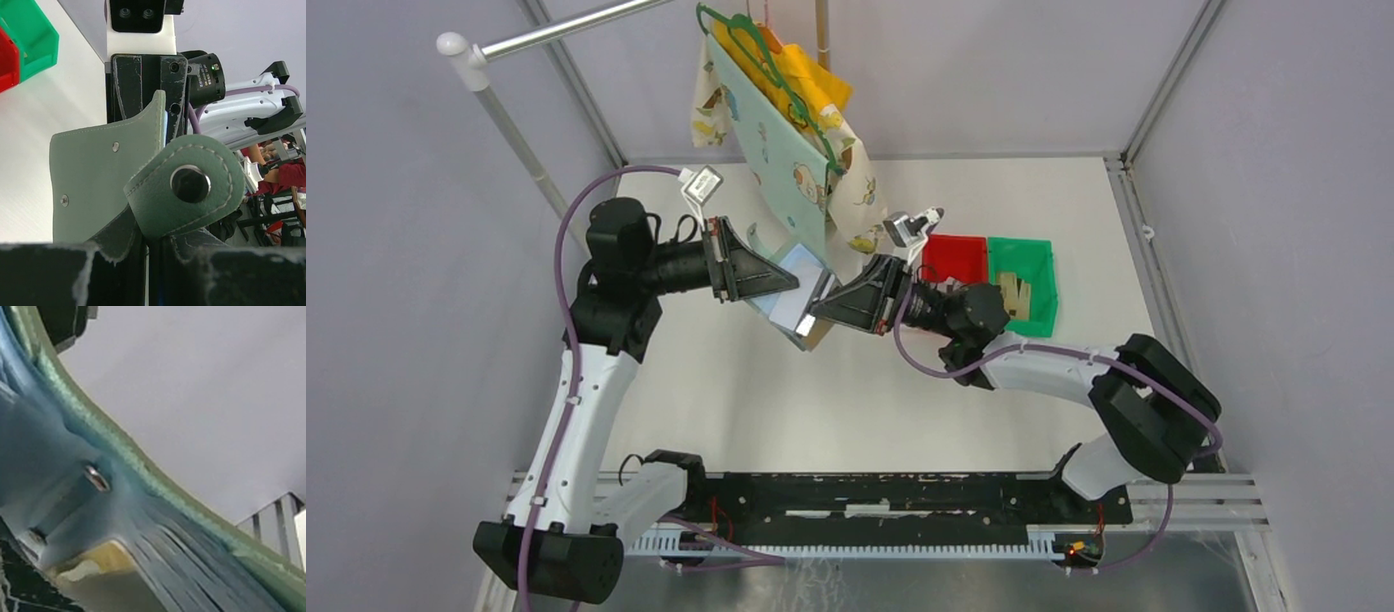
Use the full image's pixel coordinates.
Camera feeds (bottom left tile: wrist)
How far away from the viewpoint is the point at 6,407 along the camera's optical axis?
0.130m

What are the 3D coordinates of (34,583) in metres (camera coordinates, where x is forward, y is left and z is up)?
(0.098, 0.018, -0.019)

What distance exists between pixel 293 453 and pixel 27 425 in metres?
0.627

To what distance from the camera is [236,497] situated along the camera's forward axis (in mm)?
772

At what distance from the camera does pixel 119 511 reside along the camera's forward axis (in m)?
0.137

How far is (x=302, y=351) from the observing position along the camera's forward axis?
677 mm

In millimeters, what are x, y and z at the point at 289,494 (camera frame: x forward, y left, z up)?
(757, -140, -38)

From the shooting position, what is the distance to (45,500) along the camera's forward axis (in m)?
0.143

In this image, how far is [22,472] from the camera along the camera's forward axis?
0.140 metres

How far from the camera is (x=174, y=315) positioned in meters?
0.662

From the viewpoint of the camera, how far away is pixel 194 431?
2.394 feet
